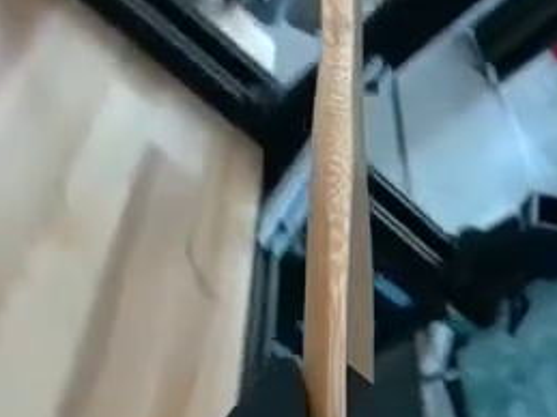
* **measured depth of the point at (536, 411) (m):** 1.976
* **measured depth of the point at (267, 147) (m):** 0.560
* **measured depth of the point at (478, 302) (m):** 0.637
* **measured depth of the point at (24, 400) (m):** 0.272
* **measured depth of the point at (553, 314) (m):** 2.089
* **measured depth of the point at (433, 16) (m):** 0.478
